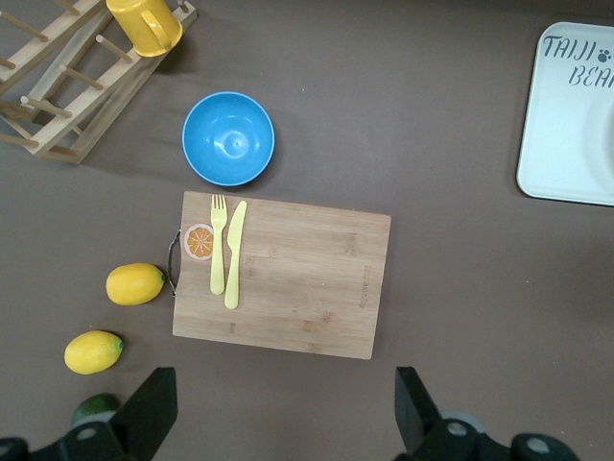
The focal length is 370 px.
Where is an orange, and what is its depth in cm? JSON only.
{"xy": [199, 235], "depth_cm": 58.9}
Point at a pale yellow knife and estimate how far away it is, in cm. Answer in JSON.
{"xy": [231, 300], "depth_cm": 59.6}
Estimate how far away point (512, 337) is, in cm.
61.2
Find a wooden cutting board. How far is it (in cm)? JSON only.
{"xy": [312, 259], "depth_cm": 58.8}
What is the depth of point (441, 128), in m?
0.58
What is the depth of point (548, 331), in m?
0.61
